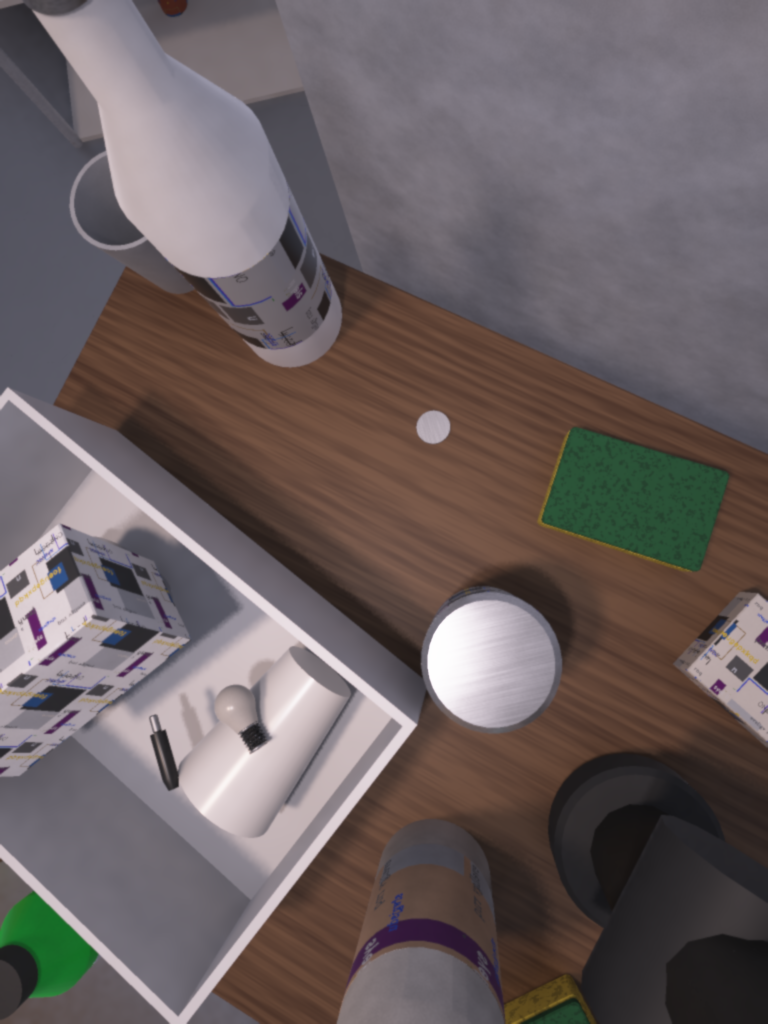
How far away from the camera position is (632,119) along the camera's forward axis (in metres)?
0.473

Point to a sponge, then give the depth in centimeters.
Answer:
(633,499), 41.7 centimeters

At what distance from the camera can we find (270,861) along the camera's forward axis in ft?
1.468

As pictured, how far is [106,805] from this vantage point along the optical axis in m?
0.432

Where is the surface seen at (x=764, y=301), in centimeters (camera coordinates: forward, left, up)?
(60.2, -35.7, 19.7)

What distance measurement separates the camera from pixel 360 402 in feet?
1.544

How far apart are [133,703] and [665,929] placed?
36.2 centimetres

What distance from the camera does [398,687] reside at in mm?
375

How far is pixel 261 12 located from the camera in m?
1.245

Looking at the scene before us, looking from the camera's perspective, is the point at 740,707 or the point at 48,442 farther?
the point at 48,442

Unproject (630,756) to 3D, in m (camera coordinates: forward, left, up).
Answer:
(0.419, -0.161, -0.160)

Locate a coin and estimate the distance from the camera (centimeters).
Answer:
[433,427], 46.1 centimeters

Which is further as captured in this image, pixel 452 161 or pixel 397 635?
pixel 452 161

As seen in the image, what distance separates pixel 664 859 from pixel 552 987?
19.9 centimetres

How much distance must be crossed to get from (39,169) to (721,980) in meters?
1.580

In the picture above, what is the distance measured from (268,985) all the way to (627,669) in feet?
1.080

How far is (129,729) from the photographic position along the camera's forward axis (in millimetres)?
467

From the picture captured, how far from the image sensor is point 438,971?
276 millimetres

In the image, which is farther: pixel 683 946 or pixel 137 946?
pixel 137 946
